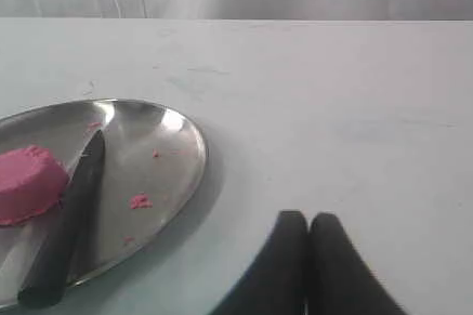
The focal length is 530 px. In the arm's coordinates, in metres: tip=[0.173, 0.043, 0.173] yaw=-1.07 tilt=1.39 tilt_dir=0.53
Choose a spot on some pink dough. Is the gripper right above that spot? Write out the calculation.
Pink dough: pixel (16, 184)
Going straight down, the gripper lands: below the image
Error right in the image: about -0.239 m
Error up in the image: about 0.237 m
Image right, in the arm's axes = (cos(yaw), sin(yaw)) = (cos(-1.07), sin(-1.07)) = (0.480, -0.877)
Image up, in the arm's axes = (-sin(yaw), cos(yaw)) = (0.877, 0.480)
Move = error right * image right + error up * image up = -0.239 * (0.480, -0.877) + 0.237 * (0.877, 0.480) = (0.093, 0.323) m
New position = tip + move = (0.173, 0.043) + (0.093, 0.323) = (0.266, 0.366) m
Distance to move = sqrt(0.093^2 + 0.323^2) = 0.336 m
Lined up (within 0.02 m)? 0.336 >= 0.02, so no
